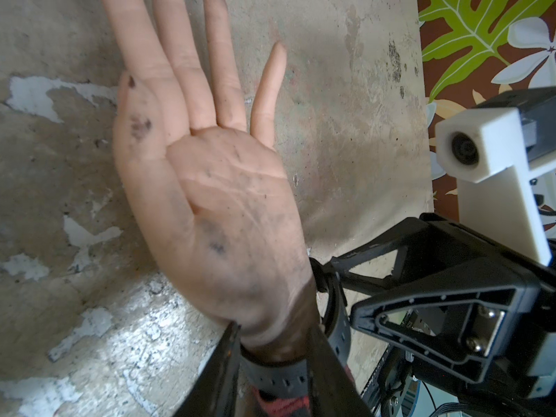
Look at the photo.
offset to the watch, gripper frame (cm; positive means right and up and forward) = (0.6, -3.2, 0.0)
